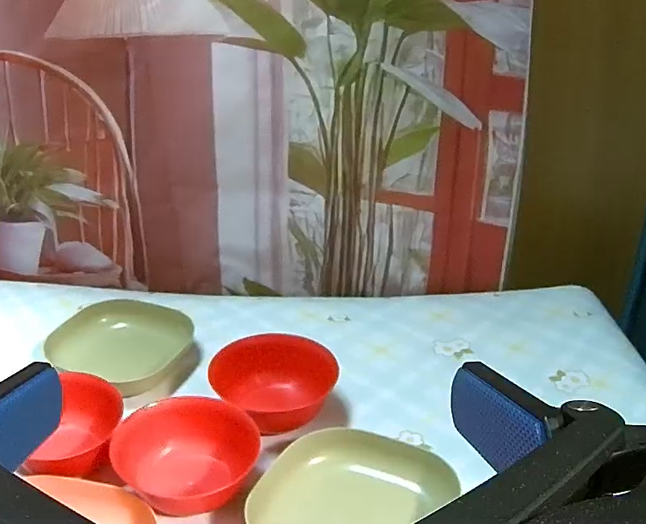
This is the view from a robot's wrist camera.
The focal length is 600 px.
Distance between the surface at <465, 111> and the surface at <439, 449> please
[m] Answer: The distance is about 0.415 m.
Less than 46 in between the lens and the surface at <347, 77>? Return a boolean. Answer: True
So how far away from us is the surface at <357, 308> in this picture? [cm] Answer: It's 74.2 cm away.
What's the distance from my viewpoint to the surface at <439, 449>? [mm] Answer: Maybe 515 mm.
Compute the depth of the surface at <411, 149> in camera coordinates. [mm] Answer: It's about 744 mm away.
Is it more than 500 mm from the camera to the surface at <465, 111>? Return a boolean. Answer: True
